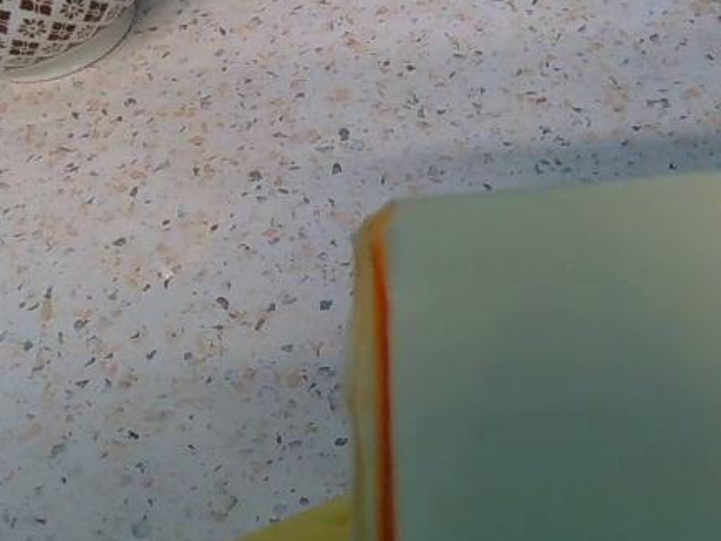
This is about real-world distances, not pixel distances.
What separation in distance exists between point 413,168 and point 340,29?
0.196 ft

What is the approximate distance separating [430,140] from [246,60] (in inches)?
2.60

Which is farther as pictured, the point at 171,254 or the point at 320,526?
the point at 171,254

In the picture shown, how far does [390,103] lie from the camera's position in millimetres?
184

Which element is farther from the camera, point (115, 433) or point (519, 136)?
point (519, 136)

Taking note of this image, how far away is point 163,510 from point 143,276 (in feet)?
0.193

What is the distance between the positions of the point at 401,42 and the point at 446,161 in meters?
0.048

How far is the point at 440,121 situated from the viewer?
0.177 meters

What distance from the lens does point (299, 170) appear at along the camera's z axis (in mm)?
177

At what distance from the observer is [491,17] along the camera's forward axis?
194 mm

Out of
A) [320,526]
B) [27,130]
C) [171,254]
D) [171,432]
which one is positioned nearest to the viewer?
[320,526]

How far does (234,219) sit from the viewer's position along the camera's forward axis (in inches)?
6.78

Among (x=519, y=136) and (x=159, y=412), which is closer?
(x=159, y=412)

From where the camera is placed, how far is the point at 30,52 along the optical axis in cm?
18.1

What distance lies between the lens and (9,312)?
17.0 cm

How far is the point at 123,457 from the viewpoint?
14.6 cm

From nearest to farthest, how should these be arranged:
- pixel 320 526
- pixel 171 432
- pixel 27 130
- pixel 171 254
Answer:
pixel 320 526 → pixel 171 432 → pixel 171 254 → pixel 27 130

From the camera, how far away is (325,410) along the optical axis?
0.469ft

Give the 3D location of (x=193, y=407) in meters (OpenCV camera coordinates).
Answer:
(-0.037, 0.031, 0.149)

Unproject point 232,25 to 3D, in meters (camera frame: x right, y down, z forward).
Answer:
(-0.040, -0.078, 0.210)

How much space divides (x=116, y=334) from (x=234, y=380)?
34 mm

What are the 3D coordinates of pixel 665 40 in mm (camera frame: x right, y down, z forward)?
(88, -66, 179)

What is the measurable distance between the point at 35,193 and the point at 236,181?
0.058m
